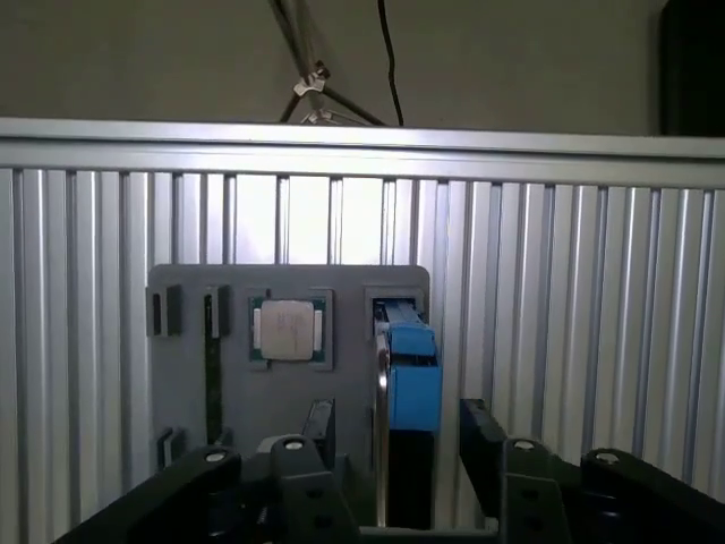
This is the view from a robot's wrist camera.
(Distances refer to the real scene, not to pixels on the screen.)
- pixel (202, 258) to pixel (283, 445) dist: 247 millimetres
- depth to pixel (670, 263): 332 millimetres
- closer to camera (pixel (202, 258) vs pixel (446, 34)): pixel (202, 258)
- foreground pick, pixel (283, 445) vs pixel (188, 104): pixel (283, 445)
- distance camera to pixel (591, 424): 339 millimetres
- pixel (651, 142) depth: 326 millimetres
